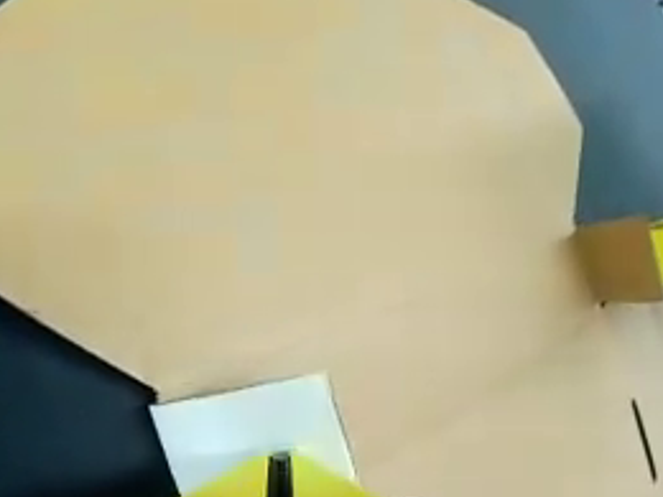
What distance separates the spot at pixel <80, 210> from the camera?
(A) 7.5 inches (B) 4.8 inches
(B) 4.8 inches
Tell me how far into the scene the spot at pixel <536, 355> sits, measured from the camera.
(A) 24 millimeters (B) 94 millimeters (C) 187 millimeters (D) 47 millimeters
(C) 187 millimeters
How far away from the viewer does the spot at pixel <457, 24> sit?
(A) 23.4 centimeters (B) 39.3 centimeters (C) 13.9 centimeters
(A) 23.4 centimeters
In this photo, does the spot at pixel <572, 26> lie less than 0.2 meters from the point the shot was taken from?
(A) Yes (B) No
(B) No
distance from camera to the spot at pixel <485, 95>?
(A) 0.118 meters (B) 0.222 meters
(B) 0.222 meters
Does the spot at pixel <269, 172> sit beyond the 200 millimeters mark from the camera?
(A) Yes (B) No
(B) No
